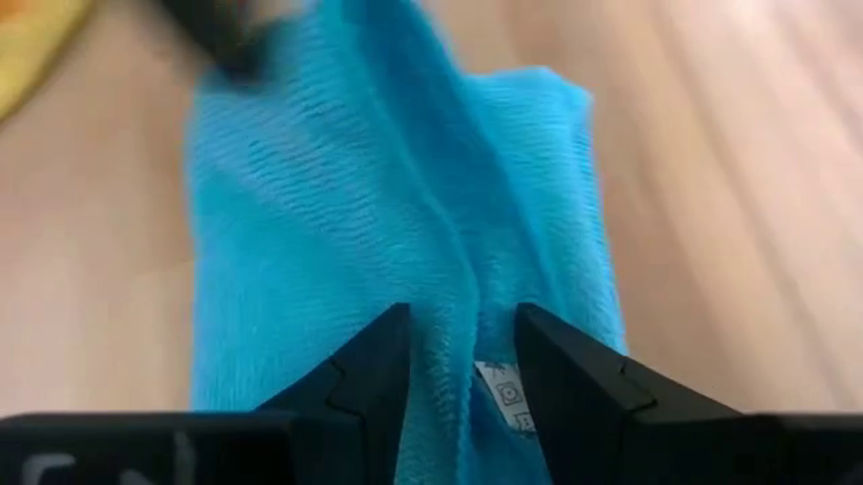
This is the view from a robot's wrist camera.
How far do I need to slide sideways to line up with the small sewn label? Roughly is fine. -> right: 8mm
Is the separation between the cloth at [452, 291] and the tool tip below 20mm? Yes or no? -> yes
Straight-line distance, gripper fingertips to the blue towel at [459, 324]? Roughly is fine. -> 5mm
